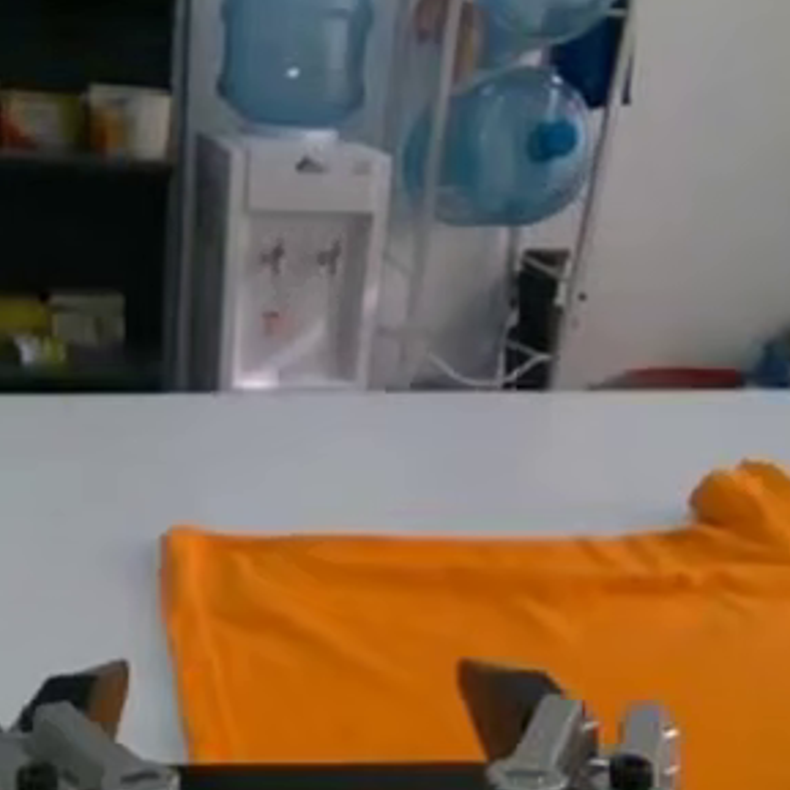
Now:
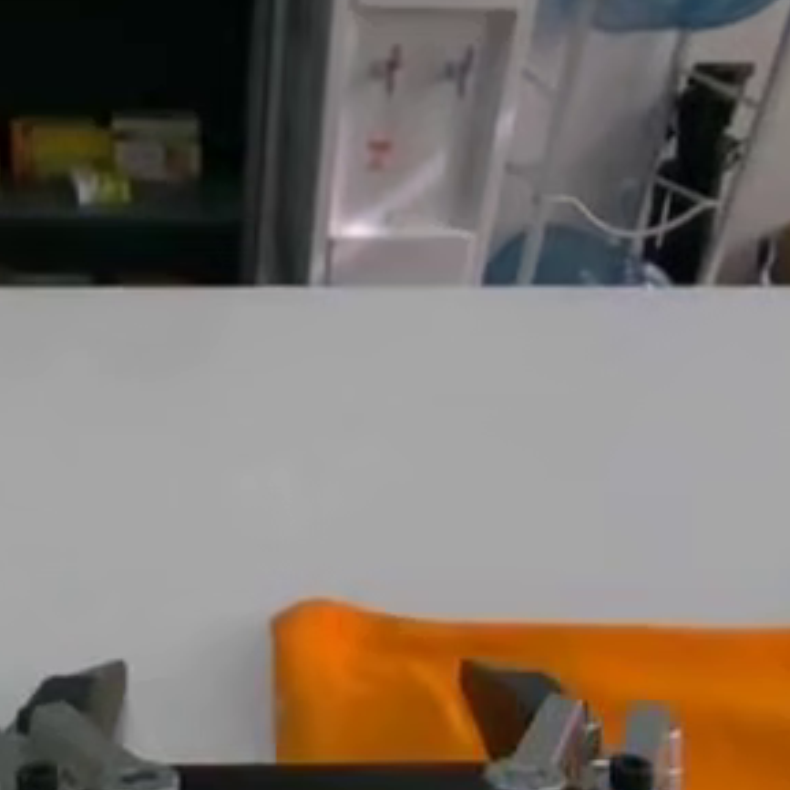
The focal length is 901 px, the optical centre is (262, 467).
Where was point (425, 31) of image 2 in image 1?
[301, 228]
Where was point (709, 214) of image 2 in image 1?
[546, 366]
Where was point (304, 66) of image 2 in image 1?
[208, 254]
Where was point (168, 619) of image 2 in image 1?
[107, 543]
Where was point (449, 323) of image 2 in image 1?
[277, 414]
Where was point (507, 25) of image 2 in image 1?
[365, 225]
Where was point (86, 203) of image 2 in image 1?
[28, 362]
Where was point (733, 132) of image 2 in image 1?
[559, 302]
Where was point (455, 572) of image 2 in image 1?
[260, 524]
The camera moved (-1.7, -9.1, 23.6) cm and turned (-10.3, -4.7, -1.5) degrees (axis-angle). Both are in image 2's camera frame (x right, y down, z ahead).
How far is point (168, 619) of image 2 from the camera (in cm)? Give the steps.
In image 1: (107, 543)
Lens distortion: small
Corrected for the turn = (107, 543) rotated by (10.3, 4.7, 1.5) degrees = (182, 377)
Disparity in y = 377 - 619 = -242 px
Pixels from centre = 377 - 467 = -90 px
Depth = (focal length * move down - pixels from centre * move ahead) / disparity = (901 * (-9.1) - (-90) * 23.6) / (-242) = (-8199.1 - (-2124)) / (-242) = -6075.1 / (-242) = 25.1 cm
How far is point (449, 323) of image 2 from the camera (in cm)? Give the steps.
In image 1: (277, 414)
Lens distortion: small
Corrected for the turn = (277, 414) rotated by (10.3, 4.7, 1.5) degrees = (356, 249)
Disparity in x = 356 - 449 = -93 px
Pixels from centre = 356 - 262 = 94 px
Depth = (focal length * move right - pixels from centre * move ahead) / disparity = (901 * (-1.7) - 94 * 23.6) / (-93) = (-1531.7 - 2218.4) / (-93) = -3750.1 / (-93) = 40.3 cm
